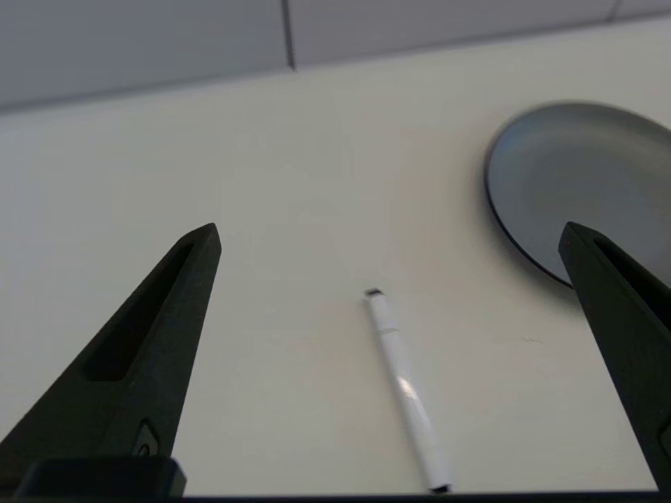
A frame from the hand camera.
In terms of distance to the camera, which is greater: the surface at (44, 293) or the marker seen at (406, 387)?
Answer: The surface at (44, 293)
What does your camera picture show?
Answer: It shows a white marker-like pen and a round grey plate on a pale table, seen between my dark gripper fingers.
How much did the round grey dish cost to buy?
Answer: I can't tell its cost from the photo.
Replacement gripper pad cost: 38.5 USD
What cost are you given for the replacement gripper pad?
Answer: 38.5 USD
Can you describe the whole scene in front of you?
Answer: I see a pale tabletop with a white marker-like pen with dark ends lying on it, and a round grey plate off to the right. My two dark gripper fingers reach in from the left and right sides. Behind the table is a grey surface with a dark vertical seam.
